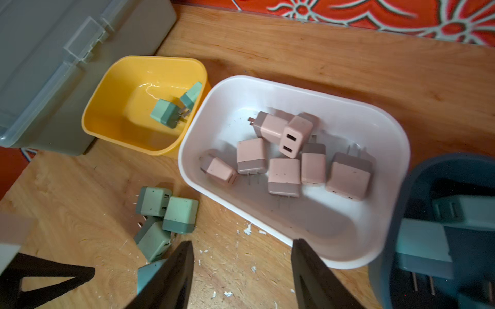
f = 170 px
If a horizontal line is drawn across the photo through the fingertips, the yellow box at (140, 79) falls above it.
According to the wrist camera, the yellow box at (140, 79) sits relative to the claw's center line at 1.8 inches up.
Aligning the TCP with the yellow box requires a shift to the left.
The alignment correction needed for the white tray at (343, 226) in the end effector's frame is 4.9 inches right and 3.4 inches down.
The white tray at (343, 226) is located 6.9 inches from the end effector's fingertips.
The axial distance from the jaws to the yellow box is 13.8 inches.
